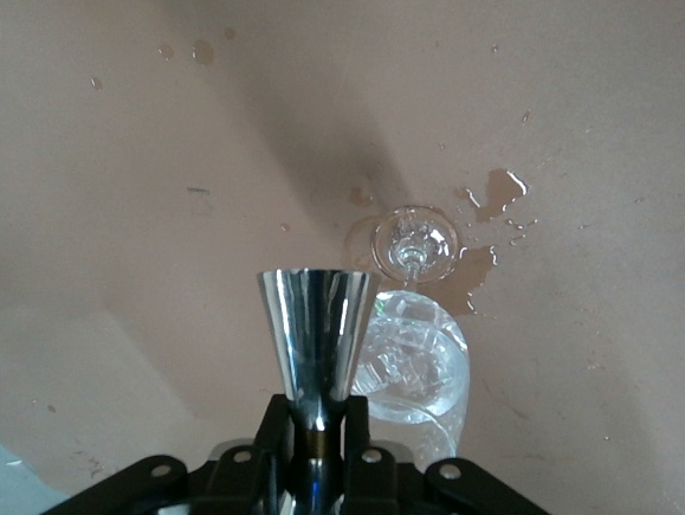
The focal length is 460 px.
- i need the depth for pixel (660,182)
I need it in metres.
- Approx. 0.309 m.
- So how far is pixel (225,499) from pixel (377,474)? I need it in metres.
- Approx. 0.036 m.
- So how far away from us is pixel (606,51) in this picture? I need it in metres.
- Approx. 0.279 m.
- Is pixel (342,213) less than 0.2 m out from the lens? Return a boolean.
- False
- From the camera, how far is pixel (15,436)? I need it in metres.
- Approx. 0.631 m.
- Pixel (658,448) and pixel (660,182): distance? I need it in metres.
- Approx. 0.270 m.
- Along the viewing direction, how far away is pixel (658,448)? I need it in metres.
- Approx. 0.423 m.
